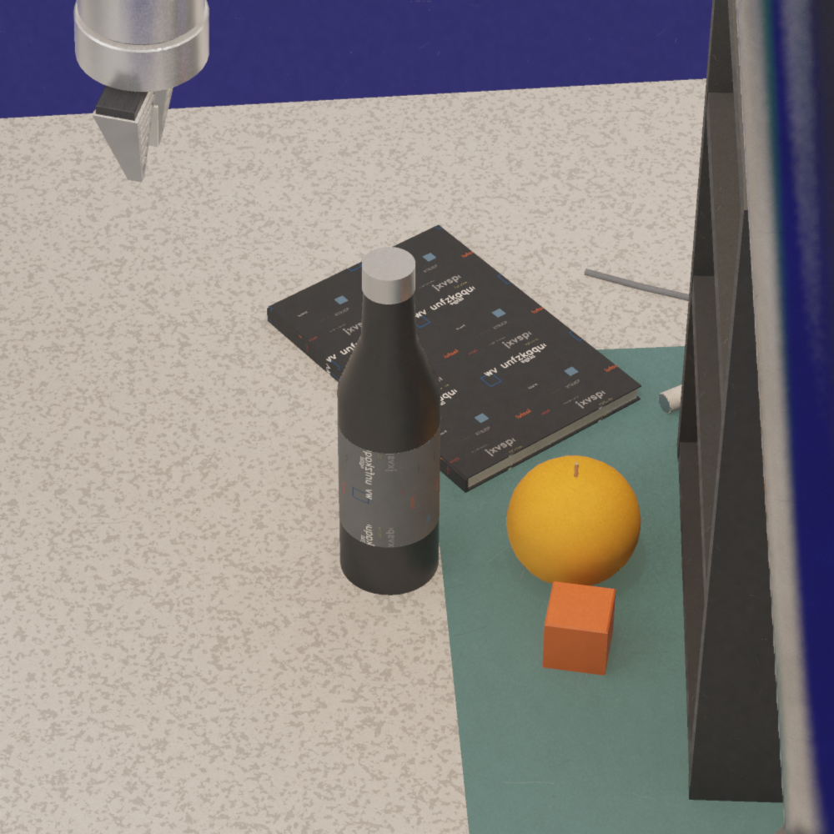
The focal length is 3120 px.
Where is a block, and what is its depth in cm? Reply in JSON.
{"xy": [579, 628], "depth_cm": 179.6}
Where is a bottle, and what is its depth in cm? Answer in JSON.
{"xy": [389, 438], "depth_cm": 178.3}
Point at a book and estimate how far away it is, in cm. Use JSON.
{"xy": [475, 355], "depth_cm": 201.4}
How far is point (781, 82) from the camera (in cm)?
128.0
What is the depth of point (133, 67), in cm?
158.7
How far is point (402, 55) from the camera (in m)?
3.698
